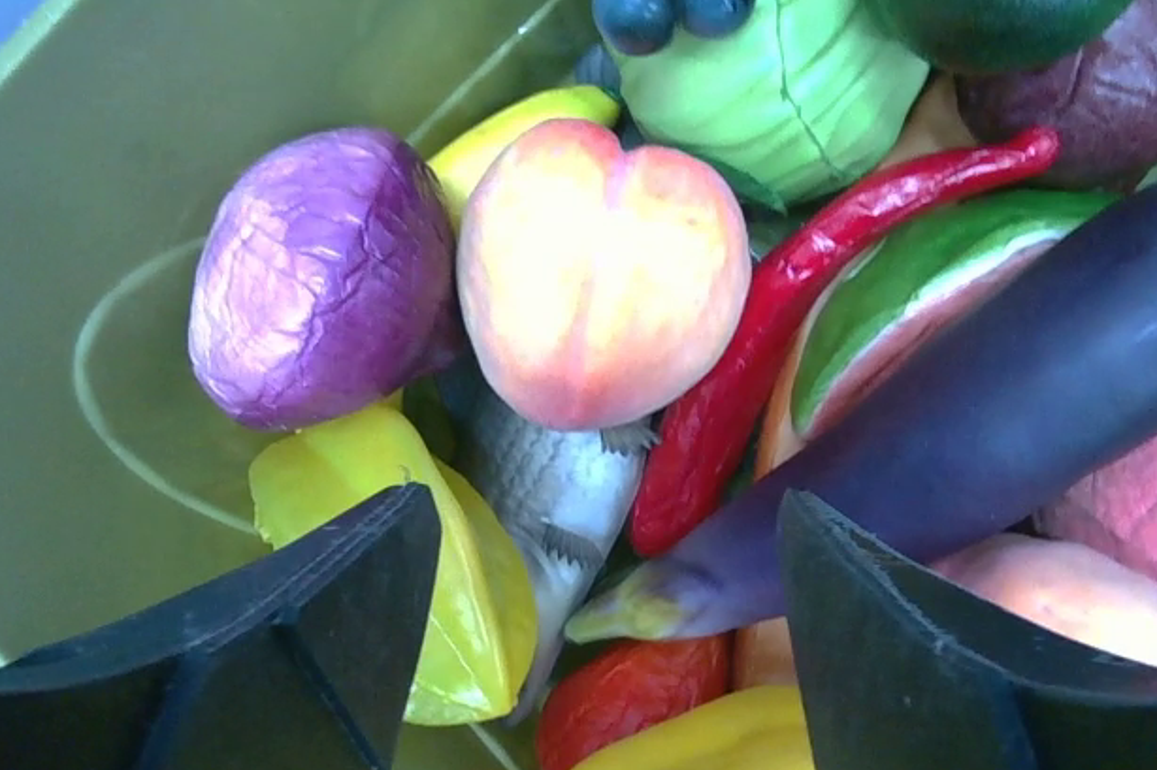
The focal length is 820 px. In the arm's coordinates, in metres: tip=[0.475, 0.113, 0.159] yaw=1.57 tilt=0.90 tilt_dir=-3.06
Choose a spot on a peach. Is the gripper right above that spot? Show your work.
Peach: at (603, 247)
Going straight down, the gripper lands at: (648, 472)
Gap right in the picture: about -0.004 m
Gap up in the picture: about 0.052 m
Picture right, in the arm's axes = (cos(yaw), sin(yaw)) = (cos(1.57), sin(1.57)) = (0.001, 1.000)
Picture up, in the arm's axes = (-sin(yaw), cos(yaw)) = (-1.000, 0.001)
Move = gap right * picture right + gap up * picture up = -0.004 * (0.001, 1.000) + 0.052 * (-1.000, 0.001) = (-0.052, -0.004) m
New position = tip + move = (0.475, 0.113) + (-0.052, -0.004) = (0.423, 0.109) m
Length of the move = sqrt((-0.052)^2 + (-0.004)^2) = 0.052 m
Lined up (within 0.02 m)? 0.052 >= 0.02, so no
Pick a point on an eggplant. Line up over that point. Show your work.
Eggplant: at (1154, 304)
Going straight down, the gripper lands at: (648, 472)
Gap right in the picture: about 0.107 m
Gap up in the picture: about 0.038 m
Picture right, in the arm's axes = (cos(yaw), sin(yaw)) = (cos(1.57), sin(1.57)) = (0.001, 1.000)
Picture up, in the arm's axes = (-sin(yaw), cos(yaw)) = (-1.000, 0.001)
Move = gap right * picture right + gap up * picture up = 0.107 * (0.001, 1.000) + 0.038 * (-1.000, 0.001) = (-0.038, 0.107) m
New position = tip + move = (0.475, 0.113) + (-0.038, 0.107) = (0.437, 0.220) m
Length of the move = sqrt((-0.038)^2 + 0.107^2) = 0.114 m
Already lined up (within 0.02 m)? 0.114 >= 0.02, so no
